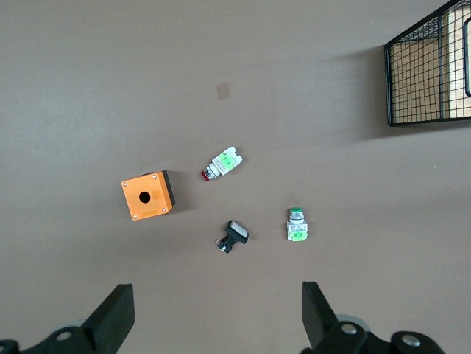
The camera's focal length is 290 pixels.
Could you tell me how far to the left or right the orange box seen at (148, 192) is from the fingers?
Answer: 15.6 cm left
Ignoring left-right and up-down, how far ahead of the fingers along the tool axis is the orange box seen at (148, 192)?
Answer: Around 36.5 cm
